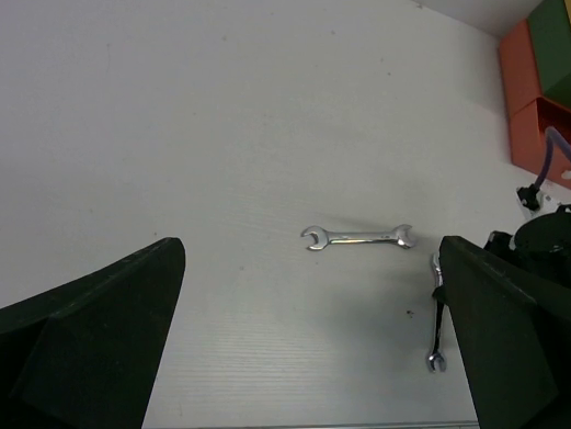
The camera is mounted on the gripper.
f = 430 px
Prompt: How far to the left or right of where the gripper is pointing is the silver wrench at x=398, y=236?
Response: right: 3.7 inches

Prompt: If the gripper moves 5 inches in the direction it points, is it still short of the silver wrench at x=398, y=236, or not? Reply YES or NO.
Response: YES

